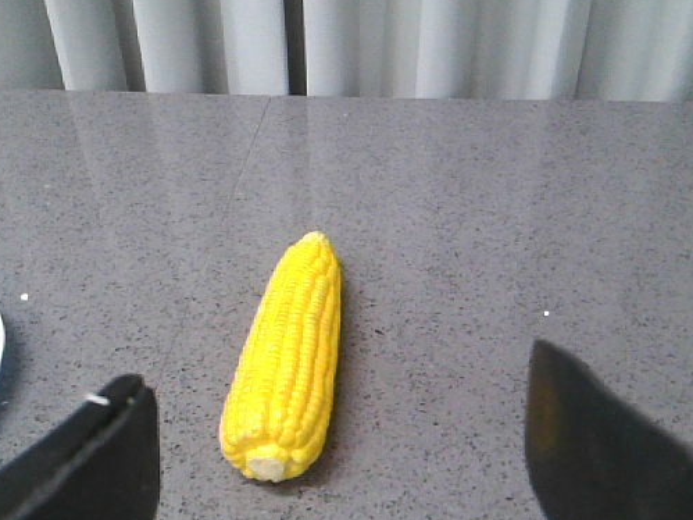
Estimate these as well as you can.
Straight-line distance, the spot at pixel <211, 358> to the spot at pixel <571, 41>?
[1] 0.910 m
[2] 0.480 m
[3] 0.253 m

[2] 0.480 m

camera to the spot at pixel <265, 153> distance pls
[1] 0.605 m
[2] 1.020 m

[1] 0.605 m

Find the distance between the spot at pixel <211, 358> and the camera.
[1] 0.851 m
[2] 0.402 m
[3] 3.807 m
[4] 1.800 m

[2] 0.402 m

What distance is the spot at pixel <525, 153> from the camera at?
[1] 0.601 m
[2] 1.004 m
[3] 1.680 m

[1] 0.601 m

distance camera the spot at pixel <157, 221>
[1] 0.517 m
[2] 0.239 m
[3] 1.120 m

[1] 0.517 m

What's the distance to the spot at pixel <396, 189> from the camera position?
[1] 0.361 m
[2] 0.235 m
[3] 0.554 m
[4] 0.153 m

[3] 0.554 m

